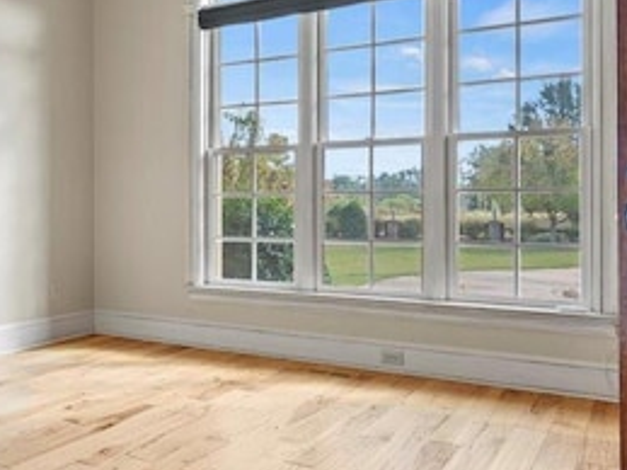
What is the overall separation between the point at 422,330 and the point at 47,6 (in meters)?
3.31

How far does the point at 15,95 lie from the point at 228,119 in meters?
1.49

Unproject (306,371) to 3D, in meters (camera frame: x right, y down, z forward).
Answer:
(-0.08, 0.79, 4.23)

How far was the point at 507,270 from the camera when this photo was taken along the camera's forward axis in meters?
4.18

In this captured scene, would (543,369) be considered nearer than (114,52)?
Yes

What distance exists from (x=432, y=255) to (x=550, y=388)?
885 mm

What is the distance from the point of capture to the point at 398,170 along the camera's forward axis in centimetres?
439

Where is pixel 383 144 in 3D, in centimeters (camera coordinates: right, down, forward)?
(38, -56, 441)

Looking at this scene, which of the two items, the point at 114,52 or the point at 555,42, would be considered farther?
the point at 114,52

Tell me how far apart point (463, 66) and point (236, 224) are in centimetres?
175

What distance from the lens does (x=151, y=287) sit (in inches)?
196

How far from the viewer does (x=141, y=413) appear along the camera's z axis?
323cm

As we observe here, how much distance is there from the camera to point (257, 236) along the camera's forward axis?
4803mm

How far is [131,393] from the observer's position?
3.55 metres

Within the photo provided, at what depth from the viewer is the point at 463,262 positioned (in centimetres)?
427

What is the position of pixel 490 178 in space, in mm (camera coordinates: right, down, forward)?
(924, -332, 4211)

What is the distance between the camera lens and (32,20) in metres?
4.47

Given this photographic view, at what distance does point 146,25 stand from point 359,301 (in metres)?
2.48

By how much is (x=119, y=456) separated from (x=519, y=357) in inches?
89.5

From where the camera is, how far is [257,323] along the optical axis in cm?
467
